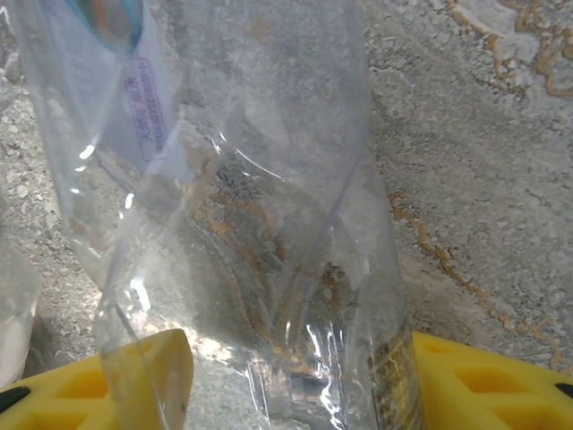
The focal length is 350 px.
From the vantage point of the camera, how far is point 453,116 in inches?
3.29

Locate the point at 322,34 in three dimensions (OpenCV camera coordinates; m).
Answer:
(0.009, -0.045, 0.086)

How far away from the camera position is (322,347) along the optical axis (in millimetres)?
99

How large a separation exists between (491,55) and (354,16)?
33 mm

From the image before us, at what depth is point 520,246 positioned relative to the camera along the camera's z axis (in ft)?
0.281

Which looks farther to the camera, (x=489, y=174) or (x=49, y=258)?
(x=49, y=258)

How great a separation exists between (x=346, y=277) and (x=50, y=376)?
2.75 inches

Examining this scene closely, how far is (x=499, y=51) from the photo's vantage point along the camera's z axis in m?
0.080

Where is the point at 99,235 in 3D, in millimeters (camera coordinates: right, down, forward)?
(-58, 6, 106)

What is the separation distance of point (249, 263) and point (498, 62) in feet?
0.261

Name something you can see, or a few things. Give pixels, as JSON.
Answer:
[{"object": "clear plastic bottle", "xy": [269, 225]}]

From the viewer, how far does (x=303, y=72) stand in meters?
0.088

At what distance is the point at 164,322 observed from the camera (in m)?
0.107

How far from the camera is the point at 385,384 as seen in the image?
0.313 ft

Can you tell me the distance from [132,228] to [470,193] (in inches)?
3.69

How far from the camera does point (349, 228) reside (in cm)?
9.2

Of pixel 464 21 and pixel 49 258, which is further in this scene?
pixel 49 258
